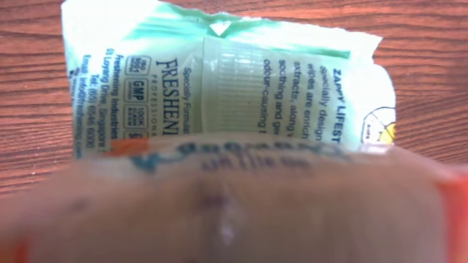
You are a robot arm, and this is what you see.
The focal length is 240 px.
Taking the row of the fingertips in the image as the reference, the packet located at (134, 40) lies above it.
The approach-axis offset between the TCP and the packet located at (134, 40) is 0.044 metres.
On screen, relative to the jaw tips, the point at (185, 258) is lower.
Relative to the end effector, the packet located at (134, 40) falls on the left.
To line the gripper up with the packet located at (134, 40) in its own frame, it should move 0.045 metres left and 0.062 metres up.
